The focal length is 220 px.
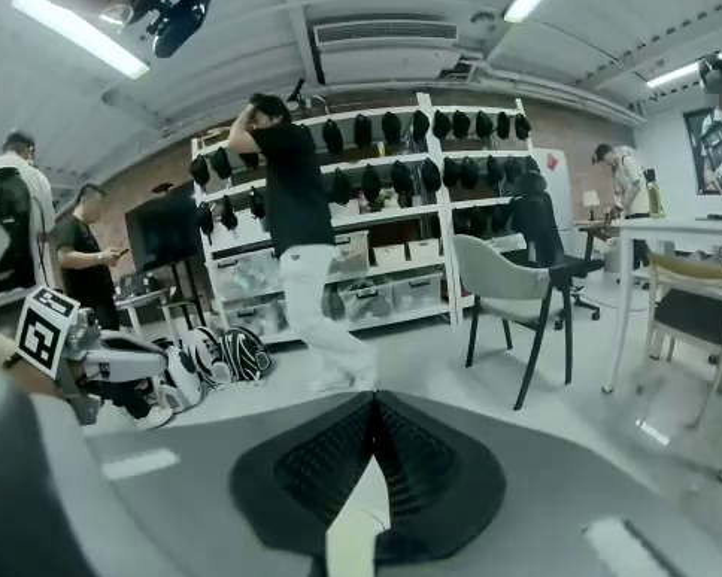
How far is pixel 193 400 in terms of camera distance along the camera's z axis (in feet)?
3.981

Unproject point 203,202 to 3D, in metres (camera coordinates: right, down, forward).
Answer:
(-1.273, -0.687, 1.563)

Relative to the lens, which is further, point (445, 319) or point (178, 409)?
point (445, 319)

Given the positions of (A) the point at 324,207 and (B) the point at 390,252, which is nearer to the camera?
(A) the point at 324,207

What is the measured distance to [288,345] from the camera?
6.758ft

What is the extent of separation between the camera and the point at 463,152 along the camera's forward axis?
60.50 inches

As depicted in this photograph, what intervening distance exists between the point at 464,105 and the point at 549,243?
1961 millimetres

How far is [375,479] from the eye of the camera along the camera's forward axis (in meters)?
0.679

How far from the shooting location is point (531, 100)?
1.921 m

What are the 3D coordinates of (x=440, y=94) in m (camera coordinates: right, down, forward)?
(0.869, -2.189, 1.973)

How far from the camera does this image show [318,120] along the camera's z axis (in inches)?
58.24

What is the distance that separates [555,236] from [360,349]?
1.450 meters

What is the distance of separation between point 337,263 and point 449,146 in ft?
5.165

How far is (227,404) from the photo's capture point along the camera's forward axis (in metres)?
1.249

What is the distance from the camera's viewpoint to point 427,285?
175.2 centimetres

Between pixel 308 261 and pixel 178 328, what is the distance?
273.9cm

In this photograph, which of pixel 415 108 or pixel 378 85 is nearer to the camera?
pixel 415 108

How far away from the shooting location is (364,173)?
1.539m

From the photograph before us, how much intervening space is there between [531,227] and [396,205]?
105.5 centimetres

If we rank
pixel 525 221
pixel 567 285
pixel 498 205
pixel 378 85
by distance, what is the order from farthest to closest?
pixel 378 85, pixel 498 205, pixel 525 221, pixel 567 285

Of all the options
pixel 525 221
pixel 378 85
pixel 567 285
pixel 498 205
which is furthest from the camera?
pixel 378 85

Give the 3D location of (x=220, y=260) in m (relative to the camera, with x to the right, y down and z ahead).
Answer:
(-1.071, -0.211, 1.569)

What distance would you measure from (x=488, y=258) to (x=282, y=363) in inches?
63.81
